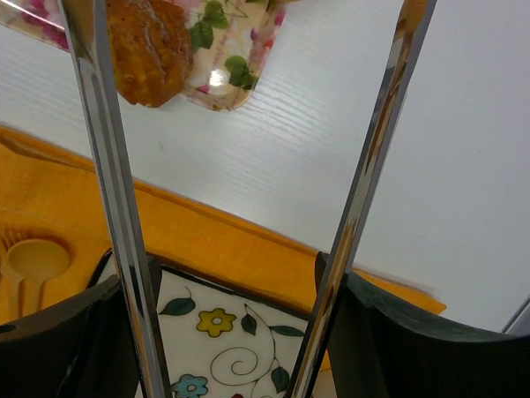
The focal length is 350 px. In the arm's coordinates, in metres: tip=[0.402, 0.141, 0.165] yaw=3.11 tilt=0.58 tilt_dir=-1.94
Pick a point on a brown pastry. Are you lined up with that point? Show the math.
Brown pastry: at (151, 40)
Spot straight below the gripper: (208, 185)
Error right in the image ≈ -0.031 m
Error up in the image ≈ 0.096 m
Image right, in the arm's axes = (cos(yaw), sin(yaw)) = (cos(3.11), sin(3.11)) = (-1.000, 0.032)
Image up, in the arm's axes = (-sin(yaw), cos(yaw)) = (-0.032, -1.000)
Move = error right · image right + error up · image up = -0.031 · (-1.000, 0.032) + 0.096 · (-0.032, -1.000) = (0.028, -0.097) m
Goal = tip + move = (0.402, 0.141) + (0.028, -0.097) = (0.430, 0.044) m
Length of the move = √(0.028² + (-0.097)²) = 0.101 m
Lined up (within 0.02 m)? 0.101 ≥ 0.02, so no
